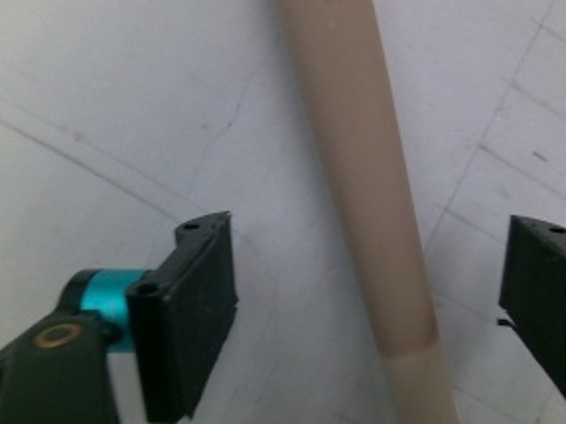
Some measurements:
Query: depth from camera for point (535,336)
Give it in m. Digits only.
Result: 0.075
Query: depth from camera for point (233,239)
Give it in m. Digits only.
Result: 0.103
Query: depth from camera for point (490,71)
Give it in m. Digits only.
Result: 0.107
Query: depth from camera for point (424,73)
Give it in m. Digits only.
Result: 0.107
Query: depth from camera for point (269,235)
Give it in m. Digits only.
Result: 0.103
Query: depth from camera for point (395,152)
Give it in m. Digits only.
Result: 0.083
